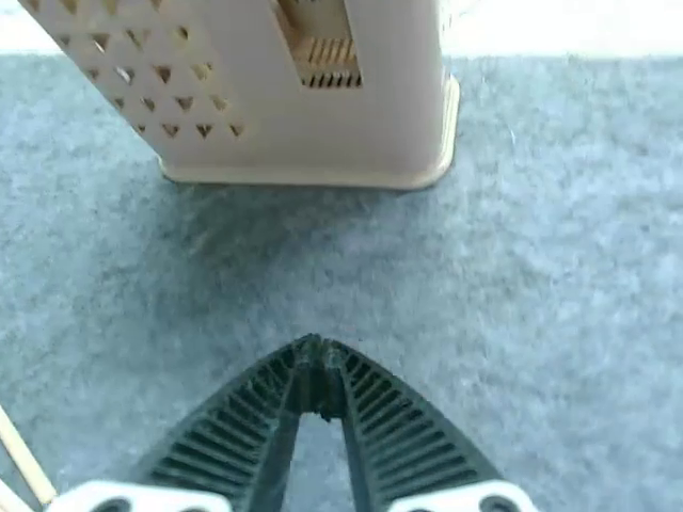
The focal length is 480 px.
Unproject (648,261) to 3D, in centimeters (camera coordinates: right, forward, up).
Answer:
(10.5, 17.3, -0.2)

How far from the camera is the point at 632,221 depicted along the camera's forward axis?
18.1 cm

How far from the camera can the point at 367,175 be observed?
0.685 feet

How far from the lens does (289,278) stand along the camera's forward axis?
196 millimetres

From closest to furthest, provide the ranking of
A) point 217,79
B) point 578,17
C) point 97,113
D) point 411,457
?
point 411,457 → point 217,79 → point 578,17 → point 97,113

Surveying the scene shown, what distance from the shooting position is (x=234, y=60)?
0.164 meters

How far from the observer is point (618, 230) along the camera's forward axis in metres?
0.180

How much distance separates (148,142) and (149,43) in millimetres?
63

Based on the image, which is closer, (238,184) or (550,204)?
(550,204)

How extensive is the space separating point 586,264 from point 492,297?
0.119ft

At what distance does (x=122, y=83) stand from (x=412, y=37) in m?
0.112

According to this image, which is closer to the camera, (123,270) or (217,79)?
(217,79)

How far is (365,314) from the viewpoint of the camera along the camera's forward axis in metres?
0.183

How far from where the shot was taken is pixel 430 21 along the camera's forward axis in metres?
0.147

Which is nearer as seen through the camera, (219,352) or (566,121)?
(219,352)

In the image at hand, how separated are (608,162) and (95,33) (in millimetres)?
197

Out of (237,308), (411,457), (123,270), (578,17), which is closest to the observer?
(411,457)

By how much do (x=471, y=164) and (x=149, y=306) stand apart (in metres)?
0.149

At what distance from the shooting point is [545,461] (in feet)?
0.487

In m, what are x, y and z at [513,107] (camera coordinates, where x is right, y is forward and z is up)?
(0.073, 0.219, 0.068)

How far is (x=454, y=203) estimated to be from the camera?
200mm

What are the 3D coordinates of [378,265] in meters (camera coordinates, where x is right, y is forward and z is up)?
(0.010, 0.192, -0.003)

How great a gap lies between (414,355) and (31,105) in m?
0.275
